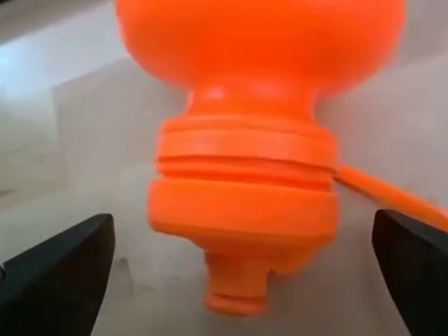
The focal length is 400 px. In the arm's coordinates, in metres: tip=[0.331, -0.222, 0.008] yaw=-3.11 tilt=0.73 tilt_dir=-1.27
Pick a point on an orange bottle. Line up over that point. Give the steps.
Orange bottle: pixel (257, 94)
Going straight down, the gripper lands at: (253, 236)
Error right in the picture ≈ 0.006 m
Error up in the picture ≈ 0.028 m
Picture right, in the arm's axes = (cos(yaw), sin(yaw)) = (cos(-3.11), sin(-3.11)) = (-1.000, -0.032)
Picture up, in the arm's axes = (-sin(yaw), cos(yaw)) = (0.032, -1.000)
Move = error right · picture right + error up · picture up = 0.006 · (-1.000, -0.032) + 0.028 · (0.032, -1.000) = (-0.005, -0.028) m
Goal = tip + move = (0.331, -0.222) + (-0.005, -0.028) = (0.326, -0.250) m
Distance to move = √((-0.005)² + (-0.028)²) = 0.028 m
Already lined up (within 0.02 m)? 0.028 ≥ 0.02, so no
